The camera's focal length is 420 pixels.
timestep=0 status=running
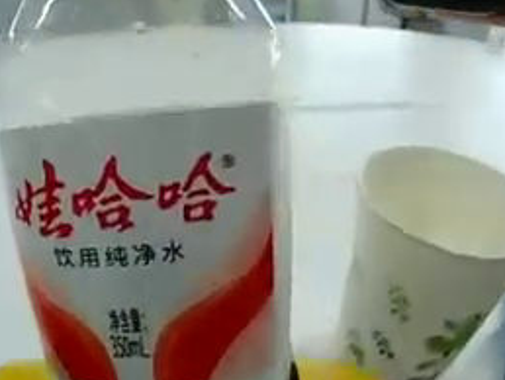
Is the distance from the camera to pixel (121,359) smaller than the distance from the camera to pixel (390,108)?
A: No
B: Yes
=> B
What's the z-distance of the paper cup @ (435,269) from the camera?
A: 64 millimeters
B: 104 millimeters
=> B
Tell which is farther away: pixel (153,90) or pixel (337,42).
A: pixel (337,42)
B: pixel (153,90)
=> A
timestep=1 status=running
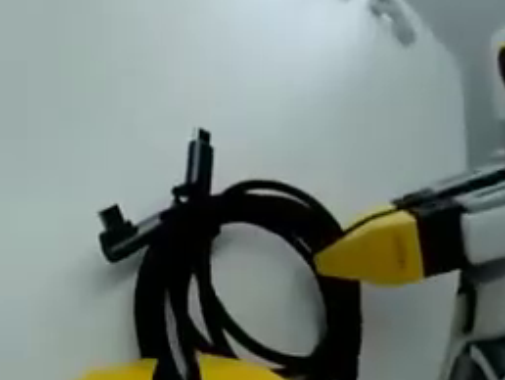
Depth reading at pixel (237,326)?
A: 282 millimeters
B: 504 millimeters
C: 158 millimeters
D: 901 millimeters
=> C
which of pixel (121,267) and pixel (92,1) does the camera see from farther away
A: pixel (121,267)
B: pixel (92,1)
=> B
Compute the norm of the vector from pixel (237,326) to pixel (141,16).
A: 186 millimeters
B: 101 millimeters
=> A
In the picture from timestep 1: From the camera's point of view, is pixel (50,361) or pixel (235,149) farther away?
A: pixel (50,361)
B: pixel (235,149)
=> B
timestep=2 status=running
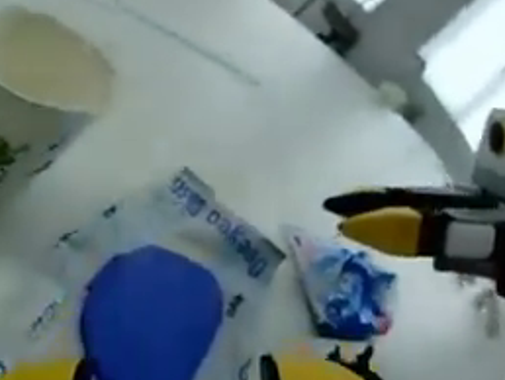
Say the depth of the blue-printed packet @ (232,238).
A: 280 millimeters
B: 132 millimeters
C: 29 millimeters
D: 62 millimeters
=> A
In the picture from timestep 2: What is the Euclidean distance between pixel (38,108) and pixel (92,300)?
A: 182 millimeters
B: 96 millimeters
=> B
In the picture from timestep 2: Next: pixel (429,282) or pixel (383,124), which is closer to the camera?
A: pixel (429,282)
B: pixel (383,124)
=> A
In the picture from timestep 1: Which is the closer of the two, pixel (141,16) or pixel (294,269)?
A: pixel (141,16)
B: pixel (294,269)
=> B
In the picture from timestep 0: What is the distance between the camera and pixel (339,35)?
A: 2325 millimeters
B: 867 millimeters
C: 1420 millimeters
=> B
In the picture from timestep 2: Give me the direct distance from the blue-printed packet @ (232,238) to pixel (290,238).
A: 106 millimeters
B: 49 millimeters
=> A
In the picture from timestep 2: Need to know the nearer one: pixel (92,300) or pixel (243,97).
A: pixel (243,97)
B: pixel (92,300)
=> B
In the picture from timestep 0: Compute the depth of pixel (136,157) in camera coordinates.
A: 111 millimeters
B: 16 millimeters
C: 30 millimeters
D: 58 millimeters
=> D
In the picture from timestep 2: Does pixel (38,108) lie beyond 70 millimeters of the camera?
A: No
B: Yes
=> B
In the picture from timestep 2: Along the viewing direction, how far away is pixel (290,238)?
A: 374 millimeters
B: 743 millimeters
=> A
